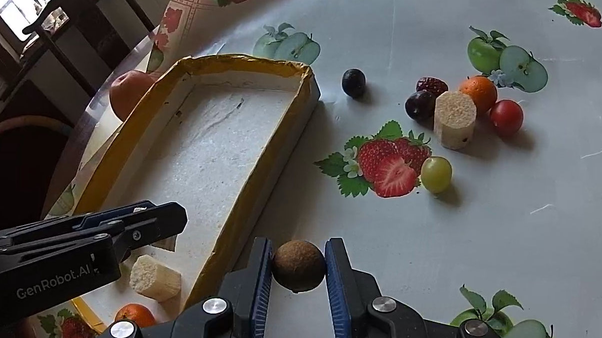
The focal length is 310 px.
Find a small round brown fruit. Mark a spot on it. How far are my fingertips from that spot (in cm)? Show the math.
Where the fingertips would meet: at (297, 252), depth: about 12.9 cm
Small round brown fruit: at (297, 264), depth: about 11.1 cm
Forward = object depth - fingertip depth = 11.1 - 12.9 = -1.8 cm
Right of the fingertips: about 0.0 cm
Down from the fingertips: about 0.0 cm
Distance = sqrt(forward^2 + right^2 + down^2) = sqrt((-1.8)^2 + 0.0^2 + 0.0^2) = 1.8 cm
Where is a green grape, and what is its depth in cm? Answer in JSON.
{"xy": [436, 169], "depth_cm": 20.4}
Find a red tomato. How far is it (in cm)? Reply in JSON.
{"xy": [506, 115], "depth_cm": 20.3}
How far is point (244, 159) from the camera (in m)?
0.29
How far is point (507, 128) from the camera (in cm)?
20.5
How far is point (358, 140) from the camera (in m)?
0.26
